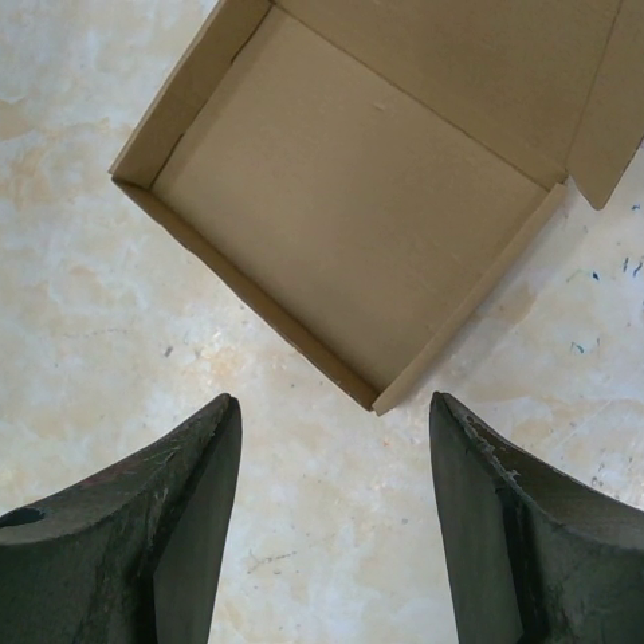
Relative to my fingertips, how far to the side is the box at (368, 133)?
1.4 cm to the right.
